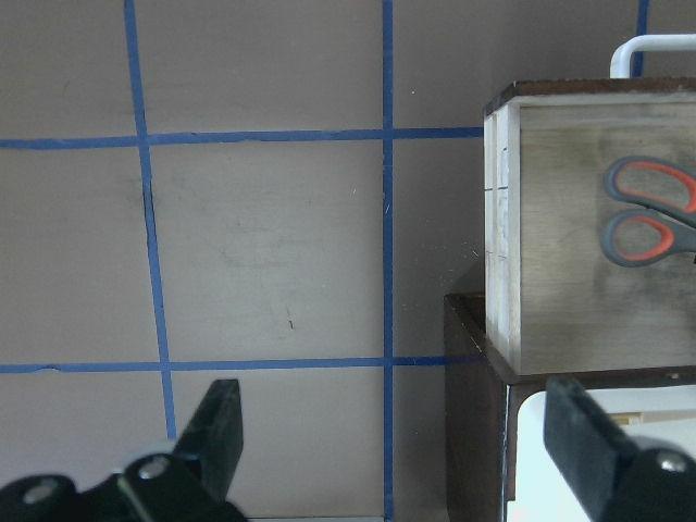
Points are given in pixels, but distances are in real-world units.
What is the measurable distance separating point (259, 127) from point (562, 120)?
0.275 meters

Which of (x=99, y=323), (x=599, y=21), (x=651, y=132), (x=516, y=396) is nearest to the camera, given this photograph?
(x=516, y=396)

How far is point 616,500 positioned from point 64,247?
0.547 meters

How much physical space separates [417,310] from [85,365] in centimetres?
35.4

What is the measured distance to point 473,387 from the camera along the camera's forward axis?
402 mm

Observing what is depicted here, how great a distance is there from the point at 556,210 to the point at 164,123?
36.4cm

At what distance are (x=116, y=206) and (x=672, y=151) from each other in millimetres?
492

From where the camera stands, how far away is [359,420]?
0.549 m

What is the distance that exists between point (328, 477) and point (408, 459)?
9.0cm

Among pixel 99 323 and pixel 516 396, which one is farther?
pixel 99 323

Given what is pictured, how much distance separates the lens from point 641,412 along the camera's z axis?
0.313 meters

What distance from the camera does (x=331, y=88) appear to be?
483 millimetres

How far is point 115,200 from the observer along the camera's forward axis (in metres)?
0.502

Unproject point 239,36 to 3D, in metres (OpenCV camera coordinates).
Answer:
(-0.109, -0.208, 0.473)

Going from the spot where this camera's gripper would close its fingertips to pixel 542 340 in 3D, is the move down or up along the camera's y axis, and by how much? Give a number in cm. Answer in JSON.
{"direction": "down", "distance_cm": 2.5}

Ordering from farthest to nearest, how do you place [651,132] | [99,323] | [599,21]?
[99,323]
[599,21]
[651,132]

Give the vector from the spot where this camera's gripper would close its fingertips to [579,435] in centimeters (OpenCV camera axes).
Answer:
(4.2, 0.3, -3.8)

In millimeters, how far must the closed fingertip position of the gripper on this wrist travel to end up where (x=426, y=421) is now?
418

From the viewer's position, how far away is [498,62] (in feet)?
1.573

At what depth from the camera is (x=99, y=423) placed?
1.799 feet

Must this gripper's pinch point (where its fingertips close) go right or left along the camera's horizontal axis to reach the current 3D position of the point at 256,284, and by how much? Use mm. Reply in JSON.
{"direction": "left", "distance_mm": 114}

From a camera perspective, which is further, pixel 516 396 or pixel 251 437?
pixel 251 437

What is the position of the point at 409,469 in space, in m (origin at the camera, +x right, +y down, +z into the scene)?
(0.058, 0.231, 0.561)

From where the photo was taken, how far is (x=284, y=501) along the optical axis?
1.862ft

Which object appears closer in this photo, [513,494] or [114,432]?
[513,494]

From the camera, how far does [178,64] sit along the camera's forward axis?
1.567ft

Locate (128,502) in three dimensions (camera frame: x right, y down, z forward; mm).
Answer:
(-40, 43, 89)
